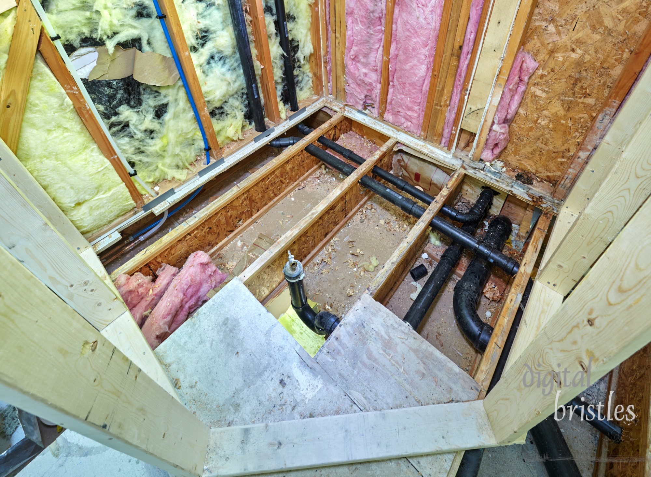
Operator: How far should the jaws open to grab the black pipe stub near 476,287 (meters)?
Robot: 0.08 metres
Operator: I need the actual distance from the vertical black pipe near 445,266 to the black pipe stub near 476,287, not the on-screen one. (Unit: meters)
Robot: 0.12 metres
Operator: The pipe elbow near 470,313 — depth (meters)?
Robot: 1.15 metres
